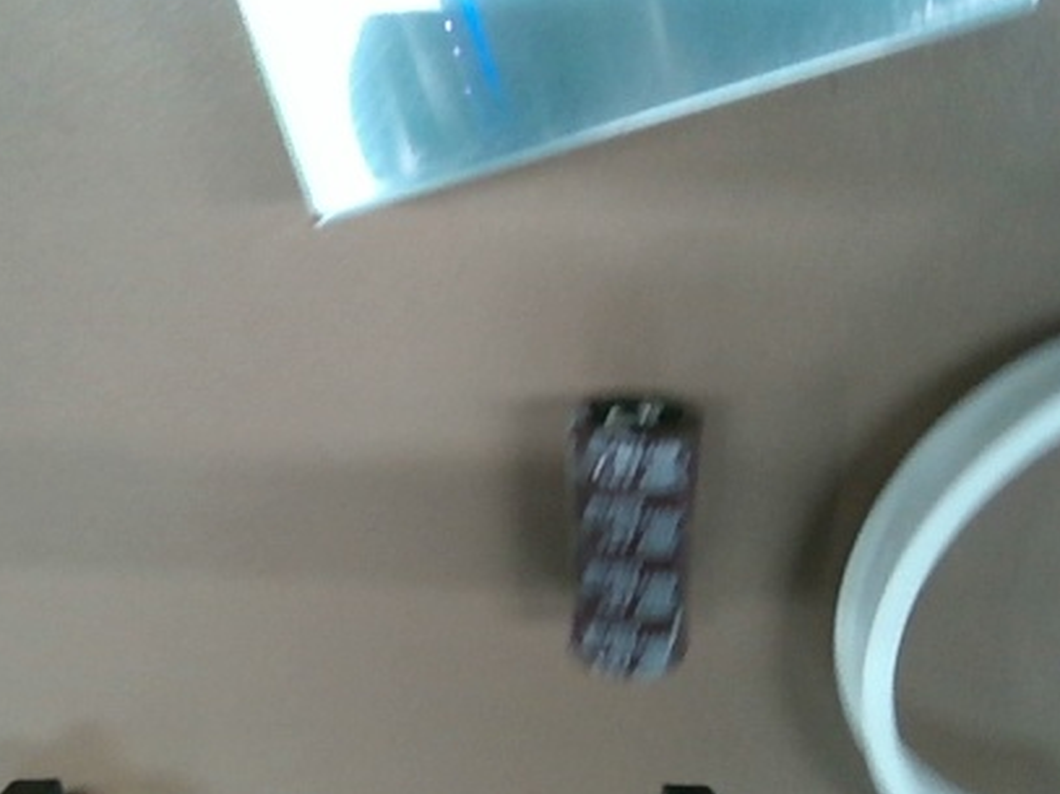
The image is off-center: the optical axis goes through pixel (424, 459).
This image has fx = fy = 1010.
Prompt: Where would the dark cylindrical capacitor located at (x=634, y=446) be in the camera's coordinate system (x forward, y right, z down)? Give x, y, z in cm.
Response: (21.6, 4.5, -0.3)

